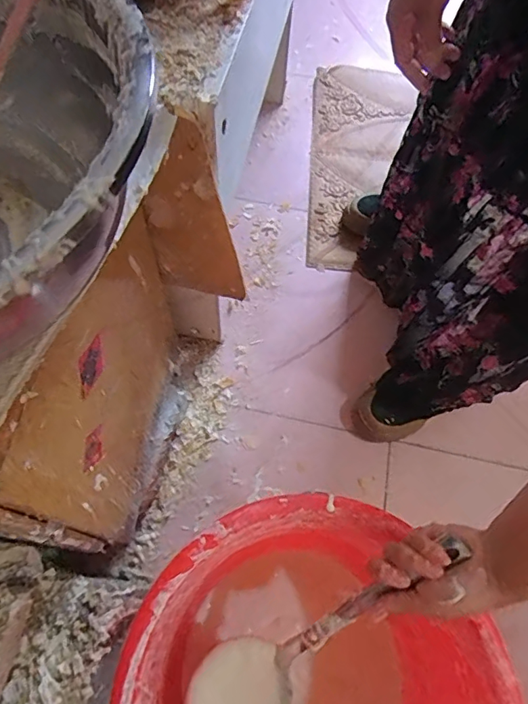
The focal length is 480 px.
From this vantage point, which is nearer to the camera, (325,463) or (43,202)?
(43,202)

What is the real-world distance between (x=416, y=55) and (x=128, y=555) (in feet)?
2.643

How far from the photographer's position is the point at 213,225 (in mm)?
564

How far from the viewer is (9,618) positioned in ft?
1.728

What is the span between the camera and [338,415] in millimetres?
918

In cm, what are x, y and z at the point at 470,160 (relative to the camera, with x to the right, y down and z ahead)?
(27.7, -25.7, 62.9)

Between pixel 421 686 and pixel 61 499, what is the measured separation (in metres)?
0.503

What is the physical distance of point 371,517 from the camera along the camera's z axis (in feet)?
1.727

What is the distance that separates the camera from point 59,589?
0.583 m

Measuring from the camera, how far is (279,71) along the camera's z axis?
1.226m

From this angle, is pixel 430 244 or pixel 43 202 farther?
pixel 430 244

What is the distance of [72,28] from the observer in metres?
0.343

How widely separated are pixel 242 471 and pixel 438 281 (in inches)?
18.10

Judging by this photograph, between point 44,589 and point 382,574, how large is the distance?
0.389 meters

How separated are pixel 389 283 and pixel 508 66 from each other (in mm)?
488

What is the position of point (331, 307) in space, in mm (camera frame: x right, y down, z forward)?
(141, -97, 1002)

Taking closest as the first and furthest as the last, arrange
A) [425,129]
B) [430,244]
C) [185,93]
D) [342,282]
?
[185,93], [425,129], [430,244], [342,282]

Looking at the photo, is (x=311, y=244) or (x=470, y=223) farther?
(x=311, y=244)

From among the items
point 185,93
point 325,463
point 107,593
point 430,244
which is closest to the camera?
point 185,93

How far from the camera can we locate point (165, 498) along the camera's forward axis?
830 millimetres

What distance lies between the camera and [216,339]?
0.936 m

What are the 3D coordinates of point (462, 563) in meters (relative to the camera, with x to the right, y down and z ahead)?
(0.177, 0.186, 0.446)

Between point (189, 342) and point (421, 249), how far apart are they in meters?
0.461
